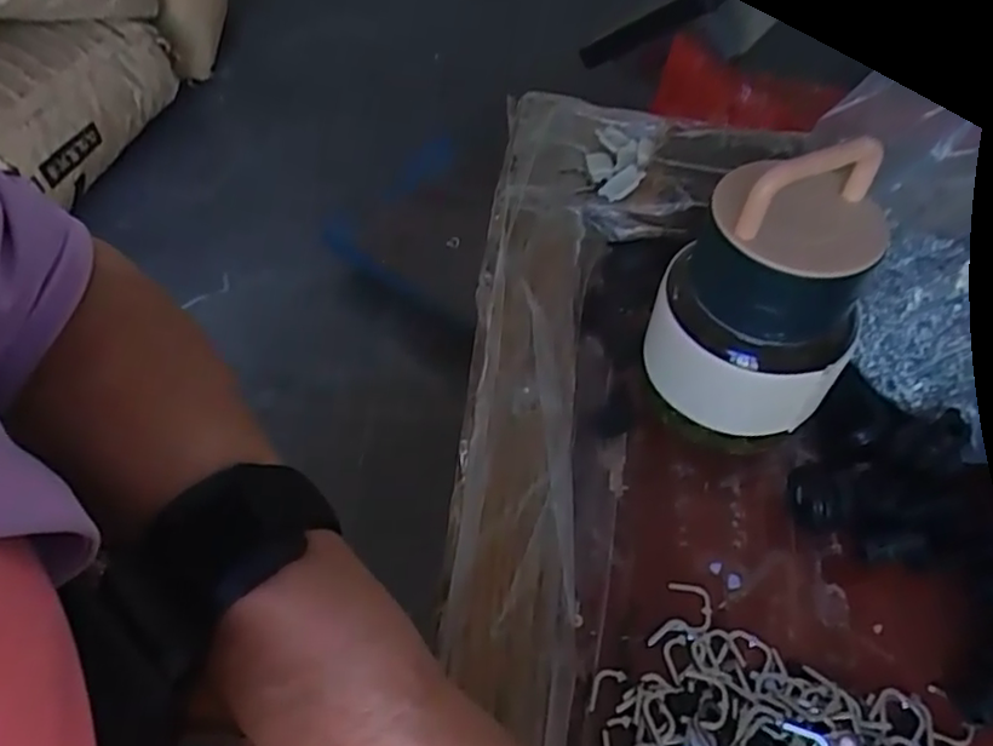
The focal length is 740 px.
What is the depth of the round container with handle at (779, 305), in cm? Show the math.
Edges: (841, 142), (743, 437)
True size ≈ 12.2 cm
Size in the image = √((841 − 743)² + (437 − 142)²) = 311 px
Distance = focal length × true size / size in the image = 740 × 12.2 / 311 = 29.0 cm
